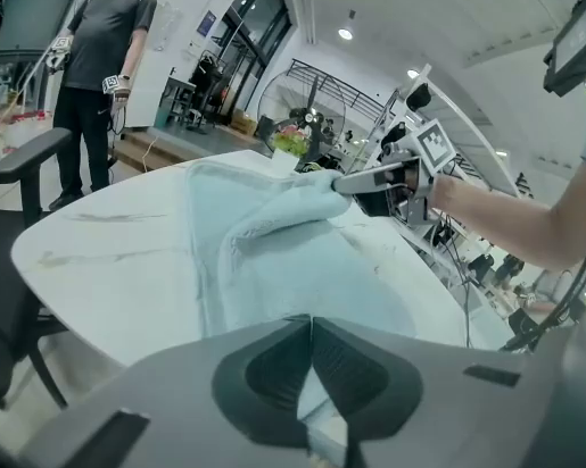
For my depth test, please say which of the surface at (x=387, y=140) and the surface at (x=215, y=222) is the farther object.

The surface at (x=387, y=140) is further away.

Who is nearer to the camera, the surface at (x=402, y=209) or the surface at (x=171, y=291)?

I'd say the surface at (x=171, y=291).

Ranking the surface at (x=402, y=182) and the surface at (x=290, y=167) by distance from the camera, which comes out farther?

The surface at (x=290, y=167), it's more distant.

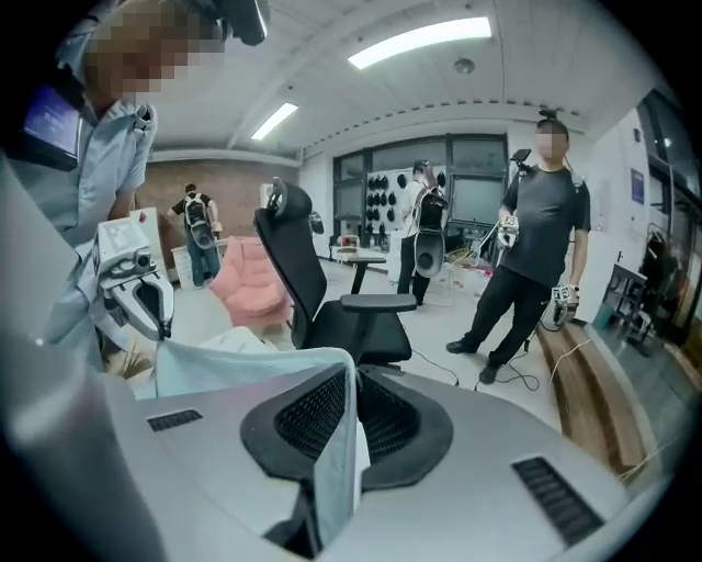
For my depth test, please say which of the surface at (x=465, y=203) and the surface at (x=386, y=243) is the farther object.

The surface at (x=386, y=243) is further away.

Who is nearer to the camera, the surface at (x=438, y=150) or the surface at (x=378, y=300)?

I'd say the surface at (x=378, y=300).

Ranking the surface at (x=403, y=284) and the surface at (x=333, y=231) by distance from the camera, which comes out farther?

The surface at (x=333, y=231), it's more distant.

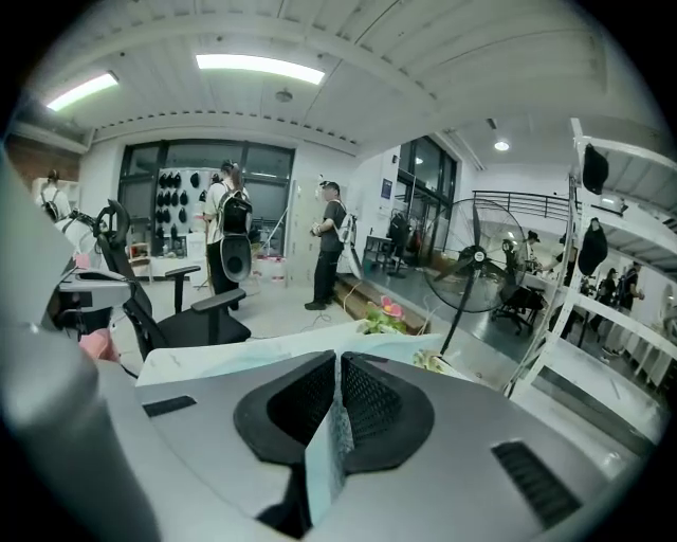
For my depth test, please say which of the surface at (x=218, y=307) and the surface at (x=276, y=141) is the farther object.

The surface at (x=276, y=141) is further away.

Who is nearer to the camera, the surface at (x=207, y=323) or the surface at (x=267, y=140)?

I'd say the surface at (x=207, y=323).

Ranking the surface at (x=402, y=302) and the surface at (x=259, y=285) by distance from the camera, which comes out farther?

The surface at (x=259, y=285), it's more distant.

